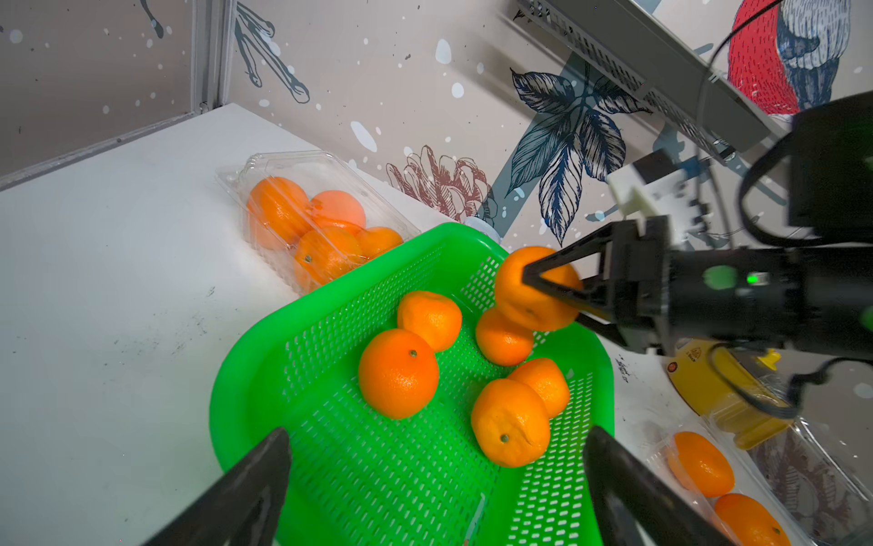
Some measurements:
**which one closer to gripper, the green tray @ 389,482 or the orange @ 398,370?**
The orange.

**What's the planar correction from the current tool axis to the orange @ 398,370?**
Left: 1.2 inches, then down: 4.2 inches.

